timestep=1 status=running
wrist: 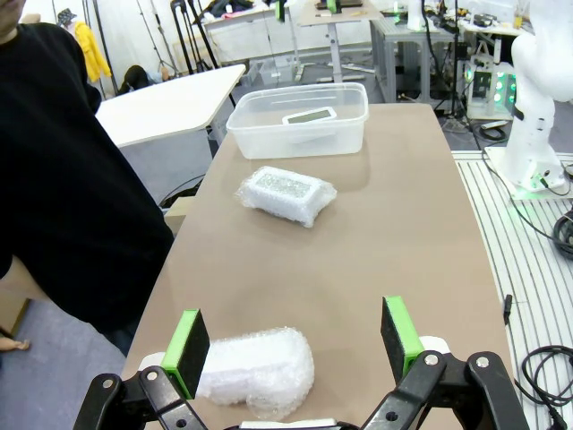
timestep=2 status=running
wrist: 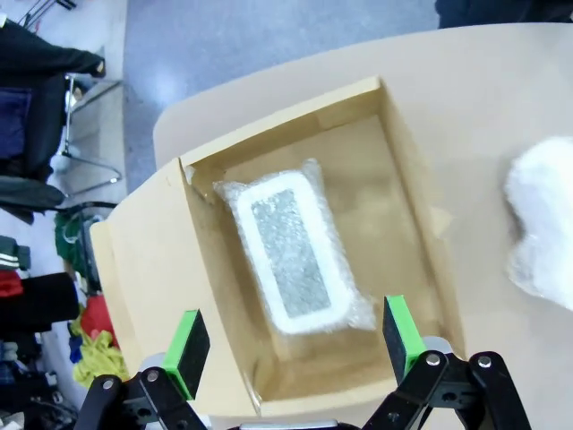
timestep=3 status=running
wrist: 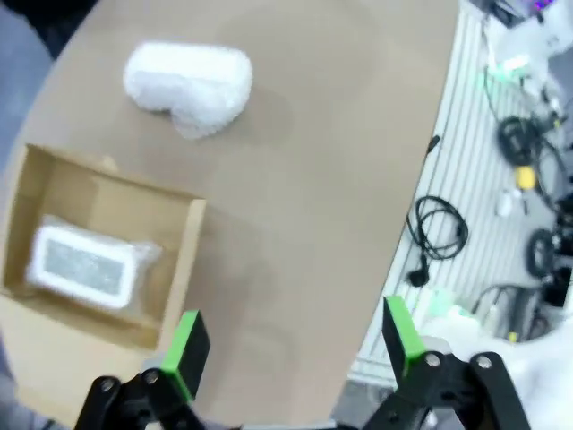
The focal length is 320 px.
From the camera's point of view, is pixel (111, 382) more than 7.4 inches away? Nope
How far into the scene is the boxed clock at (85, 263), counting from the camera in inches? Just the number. 12.8
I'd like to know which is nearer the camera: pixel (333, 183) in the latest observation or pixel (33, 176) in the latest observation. pixel (33, 176) in the latest observation
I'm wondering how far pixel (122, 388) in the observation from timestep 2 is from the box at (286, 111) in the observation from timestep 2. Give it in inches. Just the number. 8.6
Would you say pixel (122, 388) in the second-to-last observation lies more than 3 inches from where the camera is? Yep
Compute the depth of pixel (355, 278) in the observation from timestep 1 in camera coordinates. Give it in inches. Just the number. 20.1
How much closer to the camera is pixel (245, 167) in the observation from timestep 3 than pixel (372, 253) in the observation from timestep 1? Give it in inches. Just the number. 4.4
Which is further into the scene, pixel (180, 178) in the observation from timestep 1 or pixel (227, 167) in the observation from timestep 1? pixel (180, 178) in the observation from timestep 1
